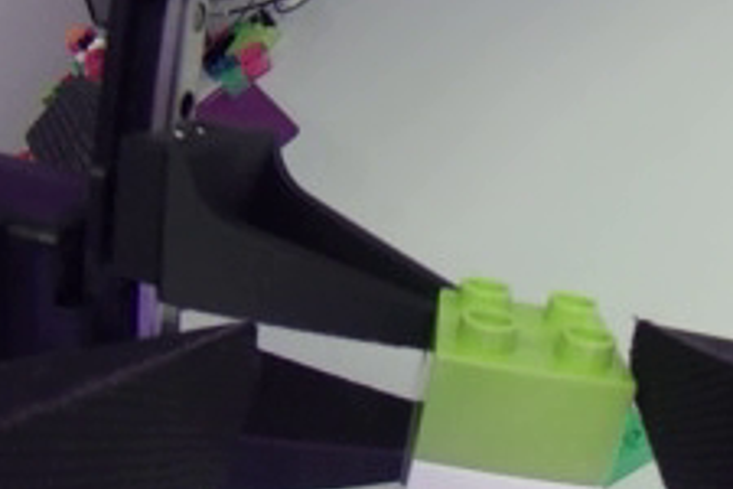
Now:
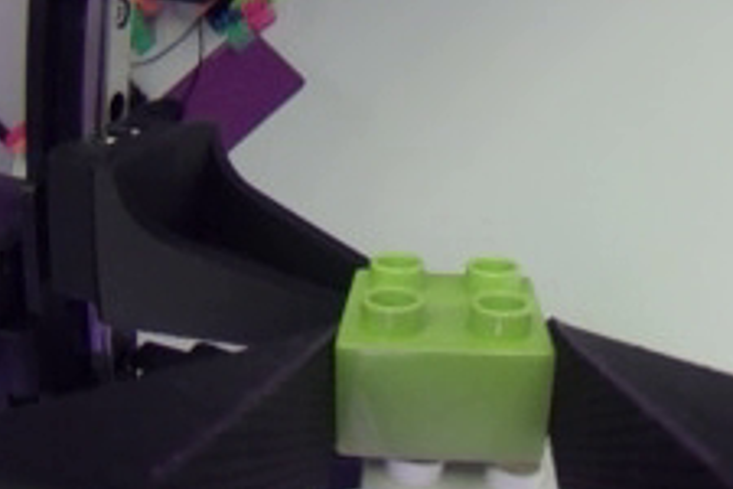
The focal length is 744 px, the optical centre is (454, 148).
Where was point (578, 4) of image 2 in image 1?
[570, 64]
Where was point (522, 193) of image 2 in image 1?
[512, 245]
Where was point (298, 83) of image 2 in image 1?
[292, 131]
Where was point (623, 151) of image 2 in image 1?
[611, 206]
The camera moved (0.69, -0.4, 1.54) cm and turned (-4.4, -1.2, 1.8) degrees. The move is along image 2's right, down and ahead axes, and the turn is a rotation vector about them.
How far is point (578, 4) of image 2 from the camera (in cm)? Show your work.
In image 1: (570, 64)
Lens distortion: small
Without the rotation = (570, 64) rotated by (4.4, 1.2, -1.8) degrees = (584, 1)
Disparity in x = 584 - 578 = 6 px, too small to triangulate
Depth by eye ≈ 62.6 cm
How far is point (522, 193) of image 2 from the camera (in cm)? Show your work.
In image 1: (512, 245)
Lens distortion: small
Without the rotation = (512, 245) rotated by (4.4, 1.2, -1.8) degrees = (529, 185)
Disparity in y = 185 - 193 = -8 px, too small to triangulate
Depth by eye ≈ 50.8 cm
